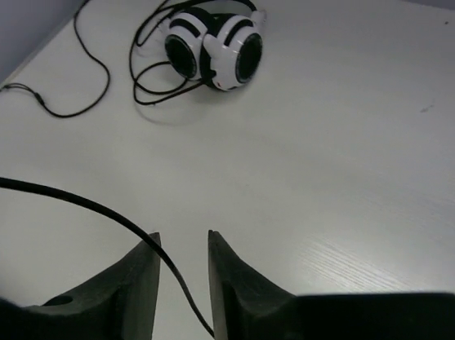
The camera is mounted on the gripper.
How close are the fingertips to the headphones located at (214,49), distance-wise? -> I estimate 33.7 cm.
